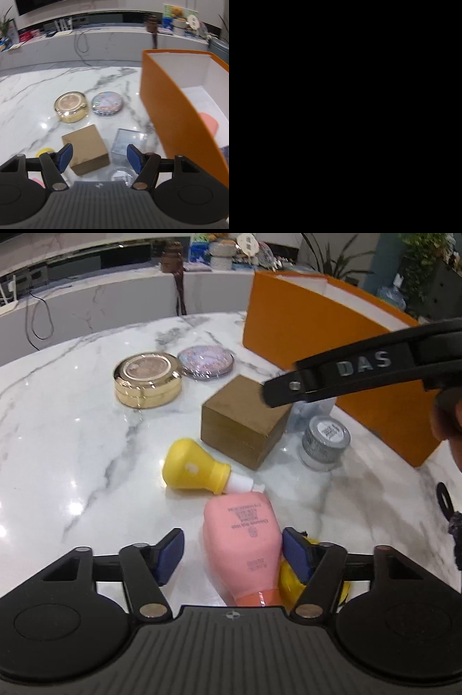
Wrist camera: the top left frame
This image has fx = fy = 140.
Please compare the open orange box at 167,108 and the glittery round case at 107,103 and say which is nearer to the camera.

open orange box

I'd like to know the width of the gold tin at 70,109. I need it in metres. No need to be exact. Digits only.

0.07

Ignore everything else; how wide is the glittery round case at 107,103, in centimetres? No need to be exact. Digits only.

7

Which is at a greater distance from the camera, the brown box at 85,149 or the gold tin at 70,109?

gold tin

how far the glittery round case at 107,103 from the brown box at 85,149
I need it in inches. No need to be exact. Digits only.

5

